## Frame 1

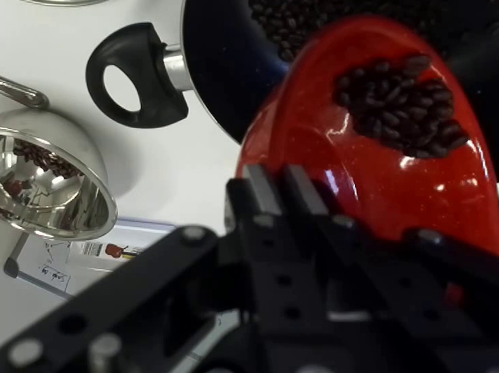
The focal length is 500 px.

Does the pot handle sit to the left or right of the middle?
left

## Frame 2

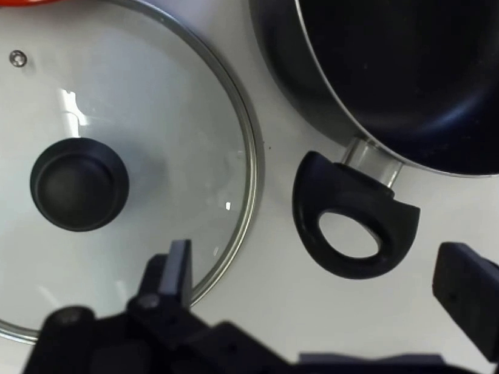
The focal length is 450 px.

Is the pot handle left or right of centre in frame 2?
right

